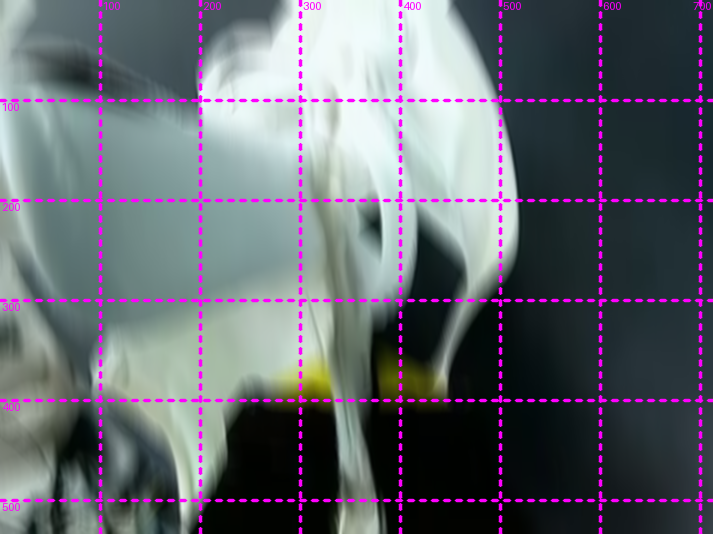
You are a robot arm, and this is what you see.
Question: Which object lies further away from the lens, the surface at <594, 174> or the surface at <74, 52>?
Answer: surface at <74, 52>

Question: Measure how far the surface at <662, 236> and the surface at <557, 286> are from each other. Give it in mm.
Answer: 86

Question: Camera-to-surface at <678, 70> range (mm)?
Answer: 191

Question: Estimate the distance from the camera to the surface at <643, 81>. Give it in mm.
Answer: 198

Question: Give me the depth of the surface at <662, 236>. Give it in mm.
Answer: 198

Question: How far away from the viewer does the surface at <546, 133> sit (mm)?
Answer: 212

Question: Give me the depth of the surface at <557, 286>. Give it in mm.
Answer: 211

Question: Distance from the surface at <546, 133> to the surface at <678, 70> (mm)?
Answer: 142

